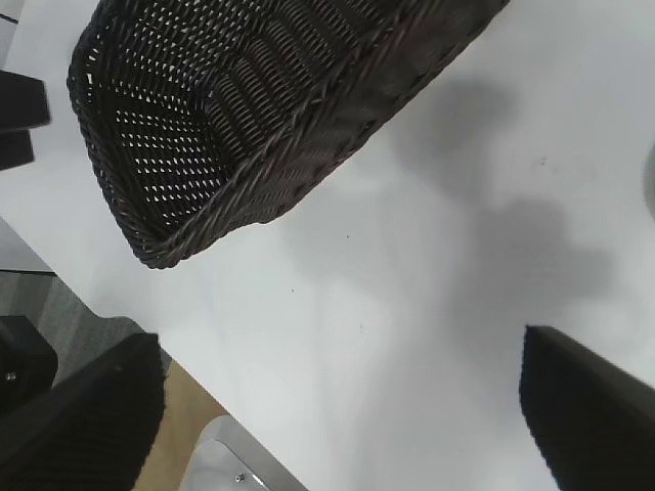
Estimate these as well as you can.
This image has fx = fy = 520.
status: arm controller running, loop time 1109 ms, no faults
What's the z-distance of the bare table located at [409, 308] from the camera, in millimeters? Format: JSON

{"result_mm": 311}

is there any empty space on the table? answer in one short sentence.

yes, a lot of the tabletop is clear.

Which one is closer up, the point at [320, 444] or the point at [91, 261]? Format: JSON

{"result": "point at [320, 444]"}

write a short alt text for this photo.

a dark woven basket sits on a white table, with black gripper parts at the edges of the view.

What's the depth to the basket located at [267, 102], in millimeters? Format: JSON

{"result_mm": 376}

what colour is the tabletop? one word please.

white

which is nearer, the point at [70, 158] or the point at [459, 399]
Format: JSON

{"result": "point at [459, 399]"}

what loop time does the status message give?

1109 ms

